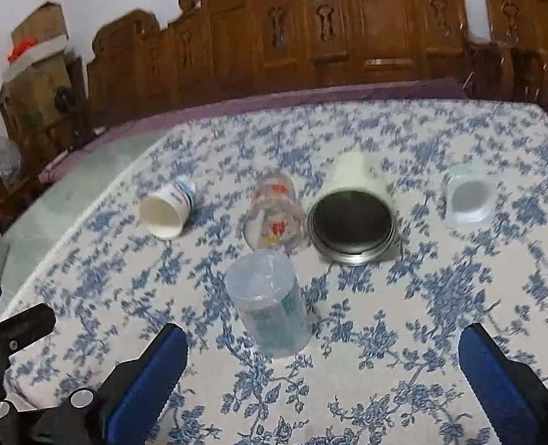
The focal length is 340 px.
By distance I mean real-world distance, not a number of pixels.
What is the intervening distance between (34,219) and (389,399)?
902mm

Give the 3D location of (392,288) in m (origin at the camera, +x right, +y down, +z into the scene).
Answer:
(0.114, 0.065, 0.309)

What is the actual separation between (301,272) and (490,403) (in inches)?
11.28

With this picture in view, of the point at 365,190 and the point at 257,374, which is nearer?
the point at 257,374

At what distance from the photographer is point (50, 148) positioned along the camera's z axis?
5.292 feet

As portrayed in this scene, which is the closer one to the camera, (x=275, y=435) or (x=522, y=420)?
(x=522, y=420)

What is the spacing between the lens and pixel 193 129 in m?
0.884

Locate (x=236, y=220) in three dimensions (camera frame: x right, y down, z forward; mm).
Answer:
(-53, -2, 470)

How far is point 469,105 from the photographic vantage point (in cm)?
65.4

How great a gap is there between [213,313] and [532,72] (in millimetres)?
1015

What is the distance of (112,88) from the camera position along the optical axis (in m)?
1.759

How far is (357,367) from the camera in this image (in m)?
0.252

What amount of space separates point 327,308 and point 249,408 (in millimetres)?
121

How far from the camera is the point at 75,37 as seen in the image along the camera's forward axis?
1727 millimetres

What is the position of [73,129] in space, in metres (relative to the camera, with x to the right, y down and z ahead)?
(-1.251, -0.572, 1.754)

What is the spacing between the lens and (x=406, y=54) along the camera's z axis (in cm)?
119.2

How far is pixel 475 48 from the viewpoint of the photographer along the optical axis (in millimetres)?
874

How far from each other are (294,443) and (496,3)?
158.6 cm

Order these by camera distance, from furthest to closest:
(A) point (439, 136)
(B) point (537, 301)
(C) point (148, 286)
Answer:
1. (A) point (439, 136)
2. (C) point (148, 286)
3. (B) point (537, 301)

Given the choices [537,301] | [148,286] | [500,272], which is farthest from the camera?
[148,286]

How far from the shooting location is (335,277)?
34.0 centimetres

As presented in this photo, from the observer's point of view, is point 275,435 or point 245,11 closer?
point 275,435

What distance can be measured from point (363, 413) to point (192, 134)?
2.576 feet
